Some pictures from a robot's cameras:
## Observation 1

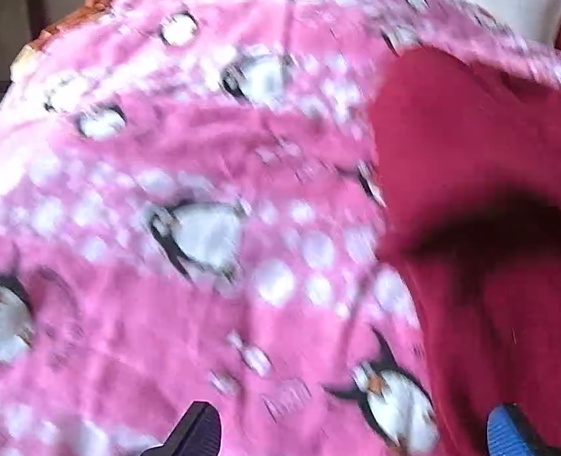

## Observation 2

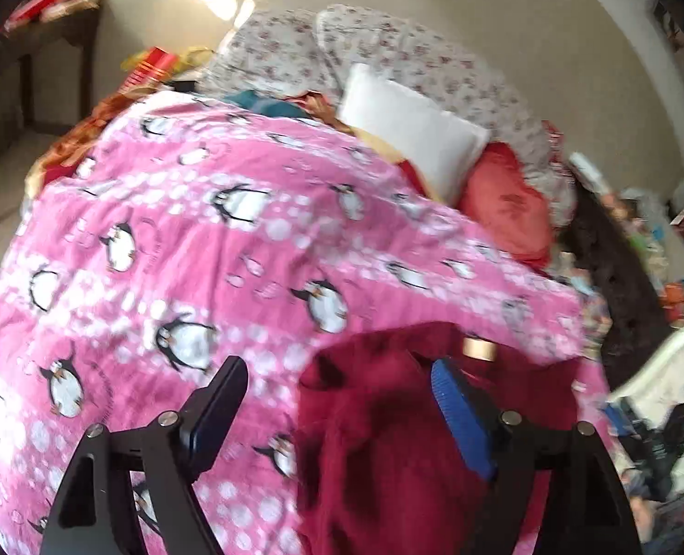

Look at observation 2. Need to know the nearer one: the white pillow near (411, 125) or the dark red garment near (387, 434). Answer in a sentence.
Checking the white pillow near (411, 125) against the dark red garment near (387, 434), the one with less depth is the dark red garment.
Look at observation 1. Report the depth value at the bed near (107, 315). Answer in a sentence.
The z-distance from the camera to the bed near (107, 315) is 17.6 centimeters.
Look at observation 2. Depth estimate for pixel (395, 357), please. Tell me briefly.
Pixel (395, 357) sits 21.2 centimeters from the camera.
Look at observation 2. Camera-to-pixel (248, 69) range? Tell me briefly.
The camera's distance to pixel (248, 69) comes out to 60.3 centimeters.
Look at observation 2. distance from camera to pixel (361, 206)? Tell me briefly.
The z-distance from the camera to pixel (361, 206) is 31.7 centimeters.
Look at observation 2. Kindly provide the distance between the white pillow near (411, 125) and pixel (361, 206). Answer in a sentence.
From the white pillow near (411, 125) to pixel (361, 206) it is 43.6 centimeters.
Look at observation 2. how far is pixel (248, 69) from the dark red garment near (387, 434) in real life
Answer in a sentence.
The 3D distance between the dark red garment near (387, 434) and pixel (248, 69) comes to 86.2 centimeters.
